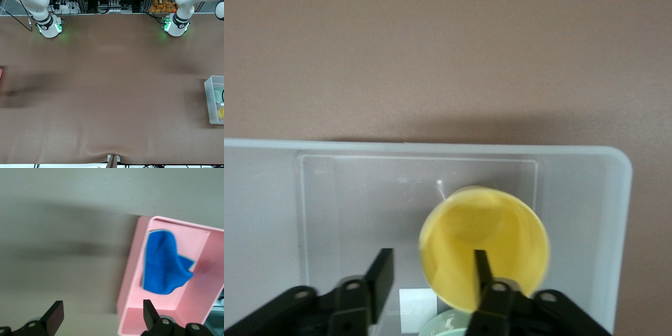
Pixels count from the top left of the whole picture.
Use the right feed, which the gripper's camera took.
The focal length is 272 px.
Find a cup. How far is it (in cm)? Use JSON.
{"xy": [485, 238], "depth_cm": 22.5}
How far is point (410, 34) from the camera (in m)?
0.23
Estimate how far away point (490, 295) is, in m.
0.11
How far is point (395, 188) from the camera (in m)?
0.24
